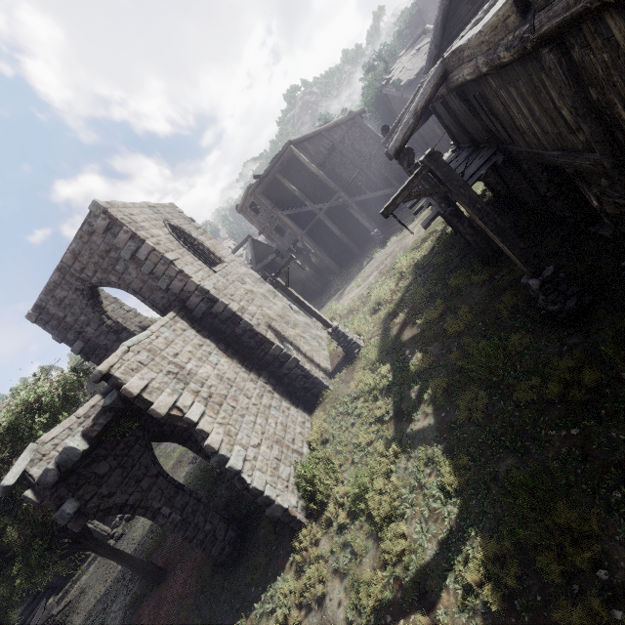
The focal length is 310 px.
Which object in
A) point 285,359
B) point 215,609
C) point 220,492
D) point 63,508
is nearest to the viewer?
point 63,508

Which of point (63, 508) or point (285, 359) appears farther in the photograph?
point (285, 359)

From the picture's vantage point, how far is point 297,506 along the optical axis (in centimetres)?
893

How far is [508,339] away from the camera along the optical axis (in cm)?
758

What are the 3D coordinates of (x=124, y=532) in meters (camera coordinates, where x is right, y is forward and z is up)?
(-11.98, 19.92, -14.04)

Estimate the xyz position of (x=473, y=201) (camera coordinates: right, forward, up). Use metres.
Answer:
(3.25, 6.32, 2.24)

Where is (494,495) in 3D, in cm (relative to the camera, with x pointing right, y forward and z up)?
(333, 571, -335)

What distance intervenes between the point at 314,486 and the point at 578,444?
6.80 metres

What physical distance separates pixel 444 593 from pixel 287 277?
433 inches

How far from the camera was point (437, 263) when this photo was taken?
1465cm

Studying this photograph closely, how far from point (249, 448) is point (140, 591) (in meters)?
10.2

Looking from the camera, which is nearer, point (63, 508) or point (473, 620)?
point (473, 620)

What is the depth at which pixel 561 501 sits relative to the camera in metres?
4.87

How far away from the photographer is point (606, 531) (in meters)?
4.25

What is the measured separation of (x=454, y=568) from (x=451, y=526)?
655mm

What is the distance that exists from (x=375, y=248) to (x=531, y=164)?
52.2 ft

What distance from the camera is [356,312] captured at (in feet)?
57.7

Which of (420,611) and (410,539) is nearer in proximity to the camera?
(420,611)

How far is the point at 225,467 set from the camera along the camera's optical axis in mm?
8500

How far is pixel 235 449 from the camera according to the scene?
28.7ft

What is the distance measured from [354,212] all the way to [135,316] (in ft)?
53.7

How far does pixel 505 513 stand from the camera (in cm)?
507

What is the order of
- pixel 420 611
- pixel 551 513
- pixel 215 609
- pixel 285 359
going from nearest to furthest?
1. pixel 551 513
2. pixel 420 611
3. pixel 215 609
4. pixel 285 359
